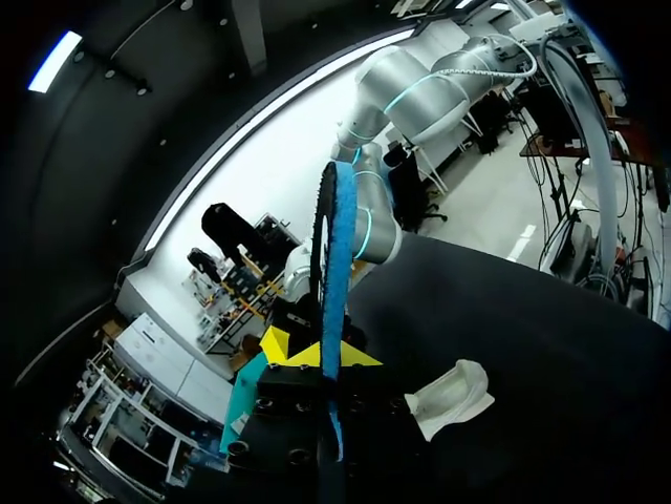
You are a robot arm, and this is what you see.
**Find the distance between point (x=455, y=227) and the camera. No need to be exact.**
2.1 meters

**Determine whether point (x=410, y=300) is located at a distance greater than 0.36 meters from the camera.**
yep

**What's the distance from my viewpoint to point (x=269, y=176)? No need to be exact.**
2.9 meters

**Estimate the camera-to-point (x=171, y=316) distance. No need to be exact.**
2.8 meters

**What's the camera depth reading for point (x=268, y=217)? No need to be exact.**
2.8 meters

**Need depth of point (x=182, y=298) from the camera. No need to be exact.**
3.1 meters

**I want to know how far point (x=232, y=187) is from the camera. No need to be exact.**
2.8 meters

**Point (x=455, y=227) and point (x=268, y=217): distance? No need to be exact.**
2.3 meters

